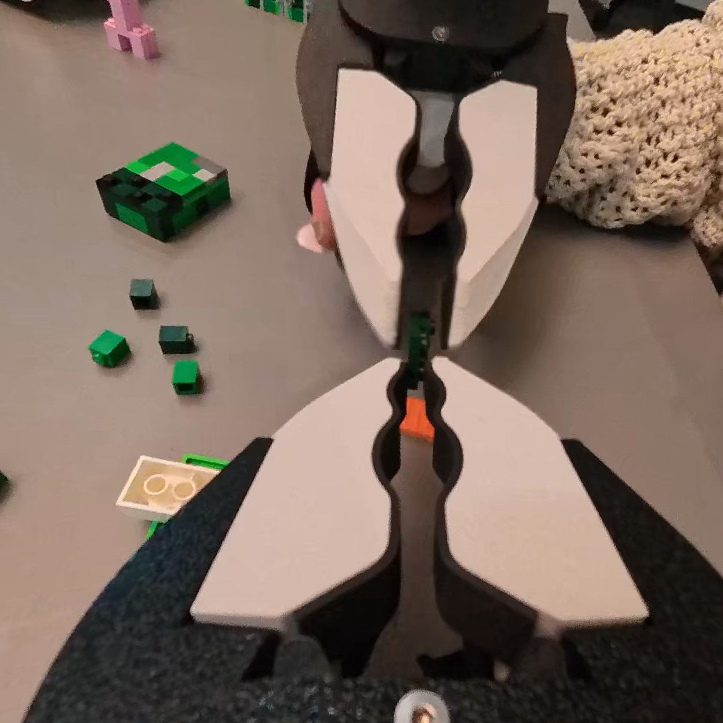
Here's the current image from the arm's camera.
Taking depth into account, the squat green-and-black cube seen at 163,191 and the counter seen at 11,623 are 0.177 m apart.
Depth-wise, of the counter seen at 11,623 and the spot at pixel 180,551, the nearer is the spot at pixel 180,551.
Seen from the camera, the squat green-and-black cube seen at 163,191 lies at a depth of 0.231 m.
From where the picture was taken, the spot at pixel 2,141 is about 0.266 m away.
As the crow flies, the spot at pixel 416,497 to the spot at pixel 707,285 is 0.246 m.
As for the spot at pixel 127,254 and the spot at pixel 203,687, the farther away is the spot at pixel 127,254.
